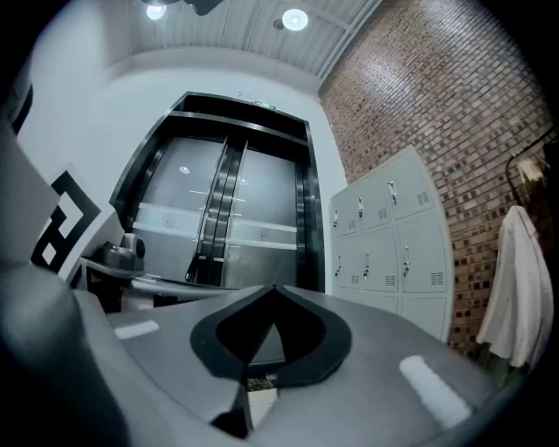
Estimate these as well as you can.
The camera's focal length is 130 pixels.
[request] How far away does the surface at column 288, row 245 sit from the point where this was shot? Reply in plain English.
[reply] Along the camera's viewing axis, the surface at column 288, row 245 is 1.326 meters out.
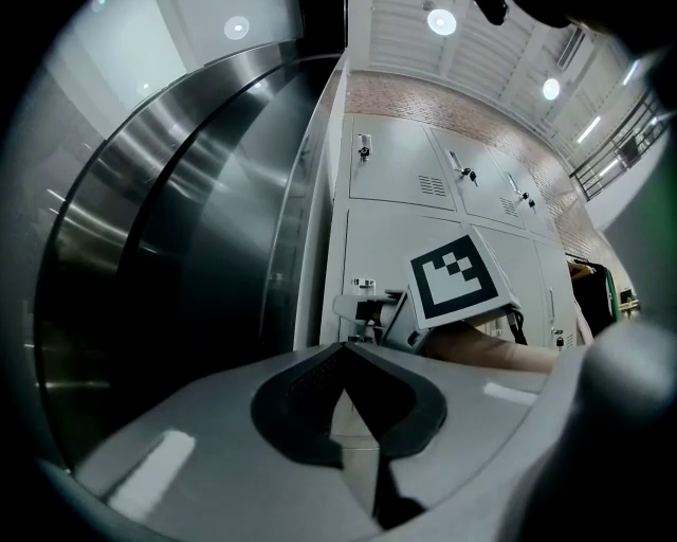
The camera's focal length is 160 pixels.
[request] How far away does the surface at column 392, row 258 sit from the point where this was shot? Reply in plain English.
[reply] Along the camera's viewing axis, the surface at column 392, row 258 is 0.287 meters out.
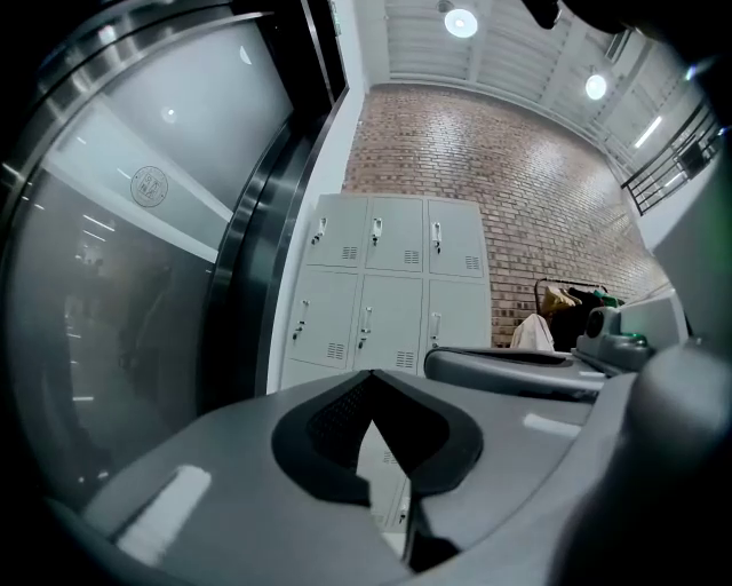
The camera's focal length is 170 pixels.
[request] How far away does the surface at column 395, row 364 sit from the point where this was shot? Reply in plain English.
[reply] Along the camera's viewing axis, the surface at column 395, row 364 is 0.671 meters out.
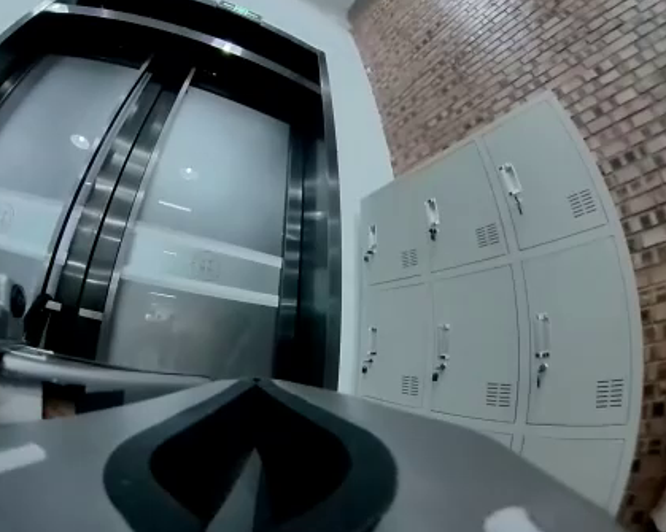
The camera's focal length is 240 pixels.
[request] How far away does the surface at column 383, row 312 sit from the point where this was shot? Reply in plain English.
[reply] Along the camera's viewing axis, the surface at column 383, row 312 is 0.971 meters out.
